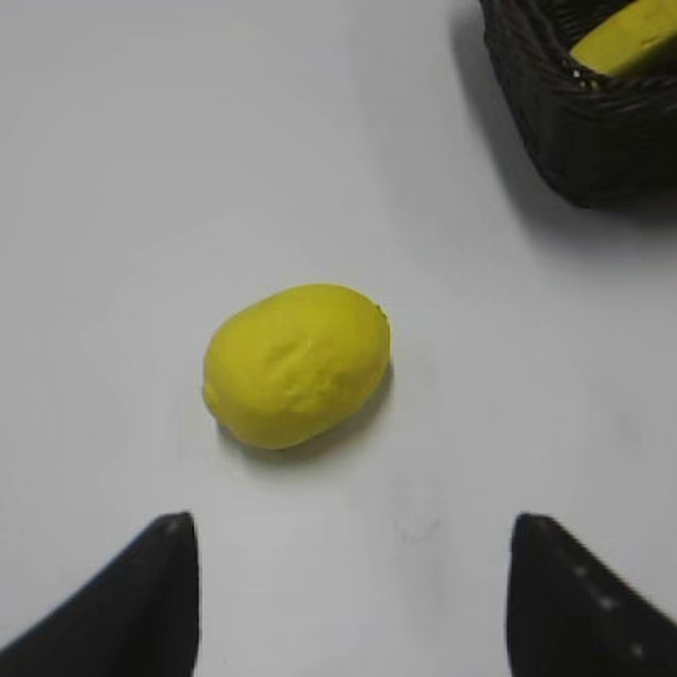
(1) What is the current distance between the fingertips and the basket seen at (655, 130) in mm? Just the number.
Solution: 296
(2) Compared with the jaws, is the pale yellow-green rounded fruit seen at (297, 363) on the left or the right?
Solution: left
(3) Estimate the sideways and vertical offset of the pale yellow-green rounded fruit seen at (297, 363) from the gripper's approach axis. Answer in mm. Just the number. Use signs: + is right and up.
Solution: -20, -41
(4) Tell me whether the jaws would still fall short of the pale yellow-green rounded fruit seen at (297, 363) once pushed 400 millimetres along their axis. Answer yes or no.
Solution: No
